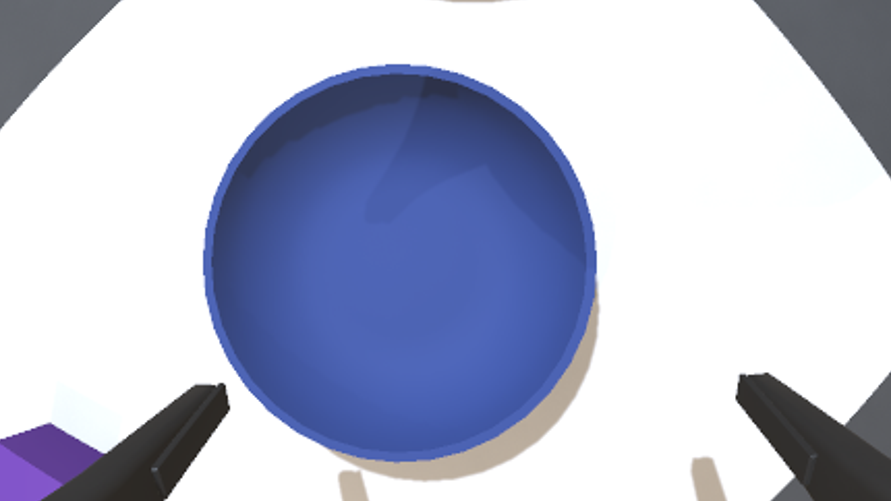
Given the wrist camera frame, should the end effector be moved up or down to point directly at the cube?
Down
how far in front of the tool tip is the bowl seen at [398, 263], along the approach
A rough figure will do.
7cm
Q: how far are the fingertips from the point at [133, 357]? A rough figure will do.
14cm
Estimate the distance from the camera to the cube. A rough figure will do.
15cm
